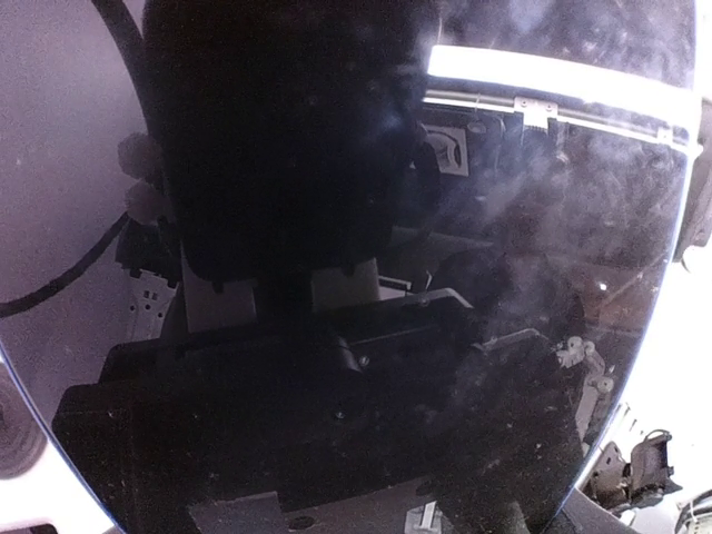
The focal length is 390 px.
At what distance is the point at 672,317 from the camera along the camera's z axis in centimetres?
50.7

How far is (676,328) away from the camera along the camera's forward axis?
1.648ft

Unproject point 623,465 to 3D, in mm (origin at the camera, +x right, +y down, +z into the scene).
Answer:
(385, 286, 426)

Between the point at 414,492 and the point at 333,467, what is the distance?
1.5cm

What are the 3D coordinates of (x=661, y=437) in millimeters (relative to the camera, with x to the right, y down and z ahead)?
(402, 225, 376)

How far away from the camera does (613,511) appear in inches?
15.73

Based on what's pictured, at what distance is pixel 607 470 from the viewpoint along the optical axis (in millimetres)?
454

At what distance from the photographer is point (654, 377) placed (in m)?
0.54

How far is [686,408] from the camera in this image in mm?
495

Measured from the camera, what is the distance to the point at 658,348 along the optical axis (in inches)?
21.04

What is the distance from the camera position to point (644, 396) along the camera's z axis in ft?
1.84

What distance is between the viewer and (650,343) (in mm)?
544

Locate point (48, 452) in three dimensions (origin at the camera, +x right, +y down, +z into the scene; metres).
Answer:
(-0.273, 0.163, 0.245)
